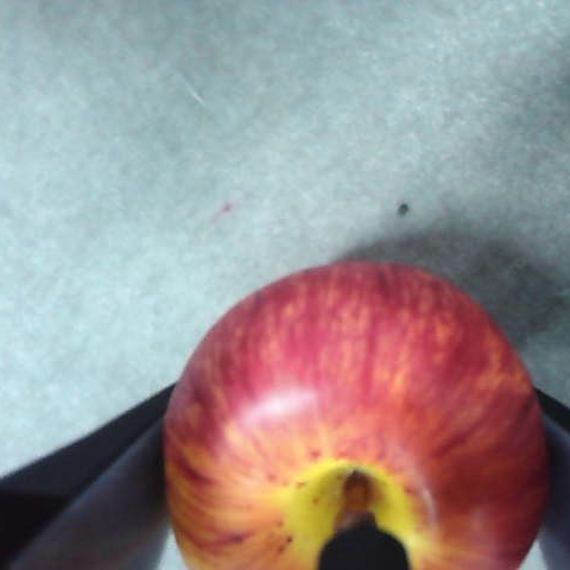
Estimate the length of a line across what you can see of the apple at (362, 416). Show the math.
Real span ≈ 6.5 cm
Opposite edges: (165, 416), (540, 416)
Apparent span = 540 − 165 = 375 px
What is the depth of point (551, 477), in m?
0.10
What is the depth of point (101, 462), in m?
0.09
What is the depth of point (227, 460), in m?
0.08
